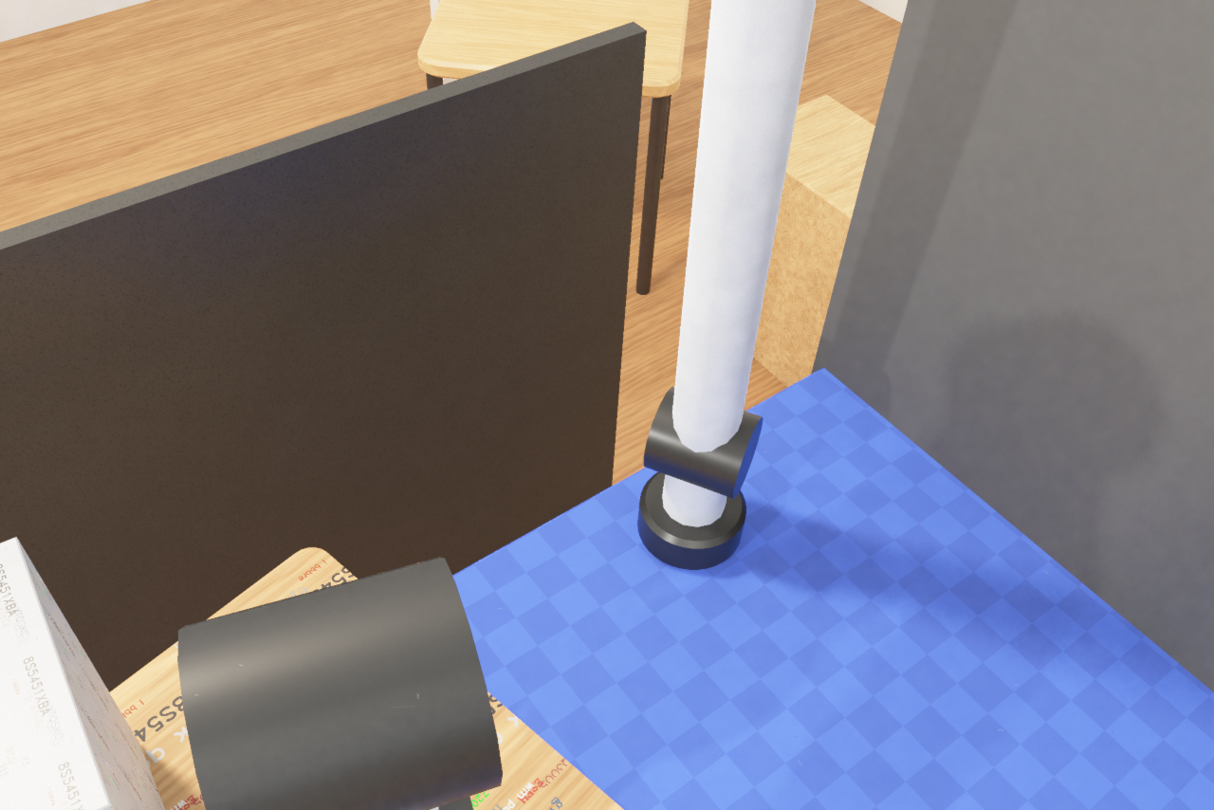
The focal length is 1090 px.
Q1. Which sits closer to the camera, the point at 136,739 or the point at 181,524, in this frame?
A1. the point at 136,739

Q2. Which sits closer to the camera, the point at 619,470 or the point at 708,504, in this frame?
A2. the point at 708,504

Q3. Which sits closer to the camera, the point at 750,432 or the point at 414,153, in this frame?
A3. the point at 750,432

Q4. How far off is the point at 414,153 from the point at 915,154?
A4. 413 mm

Q5. Estimate, in the real 3D scene, the distance from the point at 181,524 to the point at 750,432.
A5. 588 mm

Q6. Find out if the point at 915,154 is farther than 1000 mm from the camera
A6. no

